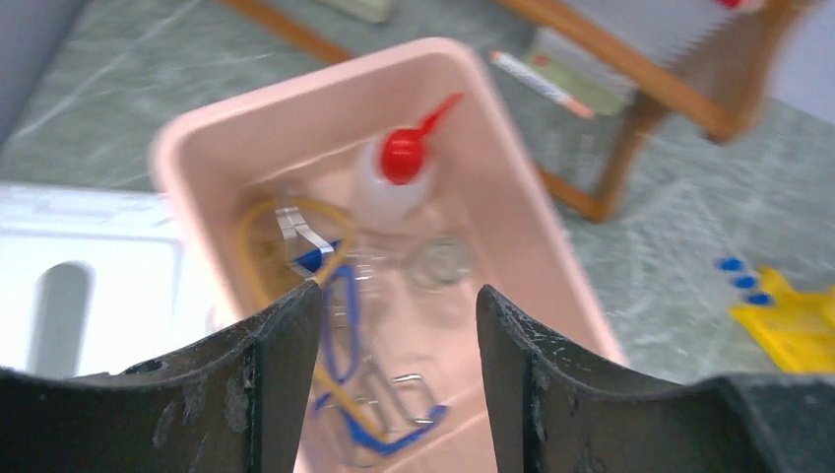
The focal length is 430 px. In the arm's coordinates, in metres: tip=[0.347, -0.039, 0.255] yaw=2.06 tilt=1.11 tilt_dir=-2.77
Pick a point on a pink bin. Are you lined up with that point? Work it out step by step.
Pink bin: at (288, 132)
Spot straight below the gripper: (351, 310)
Error right in the picture ≈ -0.053 m
Error up in the picture ≈ 0.120 m
Picture right, in the arm's axes = (cos(yaw), sin(yaw)) = (cos(2.06), sin(2.06)) = (-0.470, 0.883)
Picture up, in the arm's axes = (-sin(yaw), cos(yaw)) = (-0.883, -0.470)
Move = error right * picture right + error up * picture up = -0.053 * (-0.470, 0.883) + 0.120 * (-0.883, -0.470) = (-0.081, -0.103) m
Target = tip + move = (0.347, -0.039) + (-0.081, -0.103) = (0.266, -0.142) m
Length of the move = sqrt((-0.081)^2 + (-0.103)^2) = 0.131 m
Lined up (within 0.02 m)? 0.131 >= 0.02, so no
